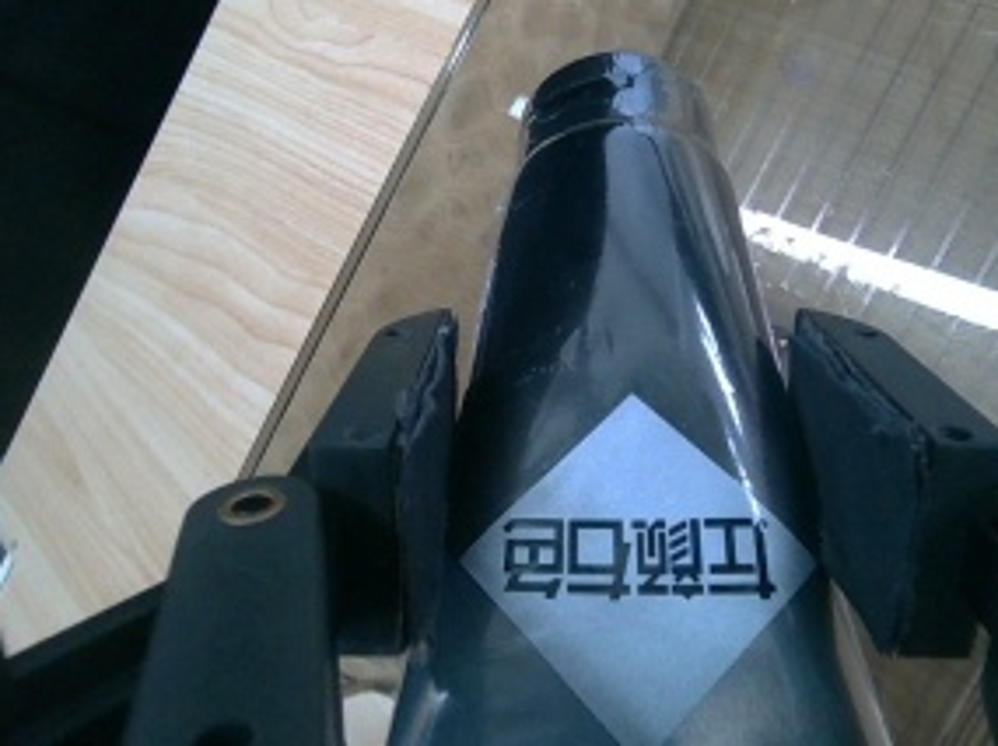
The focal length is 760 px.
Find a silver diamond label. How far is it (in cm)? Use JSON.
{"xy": [639, 565], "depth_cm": 7.9}
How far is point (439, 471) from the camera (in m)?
0.086
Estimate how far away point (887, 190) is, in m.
0.195
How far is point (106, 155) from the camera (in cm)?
103.5
